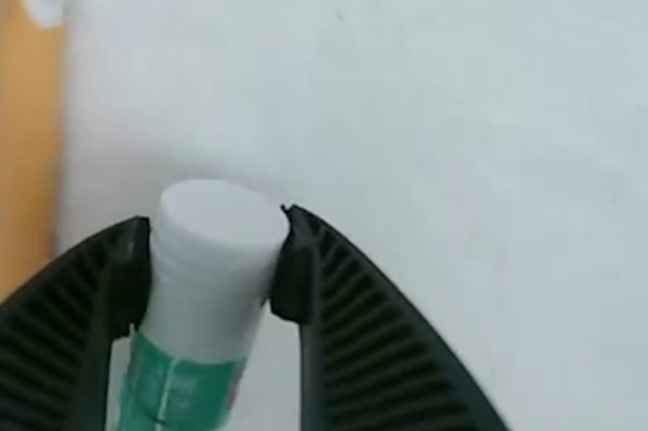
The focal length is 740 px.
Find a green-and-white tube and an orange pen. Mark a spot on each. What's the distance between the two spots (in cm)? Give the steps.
Green-and-white tube: pixel (194, 336), depth ≈ 12.2 cm
Orange pen: pixel (37, 5), depth ≈ 11.2 cm
Difference across the image ≈ 5.7 cm
Depth difference = 12.2 − 11.2 = 1.0 cm
Straight-line distance = √(difference across the image² + depth difference²) = √(5.7² + 1.0²) = 5.8 cm
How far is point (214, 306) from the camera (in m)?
0.12
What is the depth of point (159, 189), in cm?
13.1
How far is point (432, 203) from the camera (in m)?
0.13
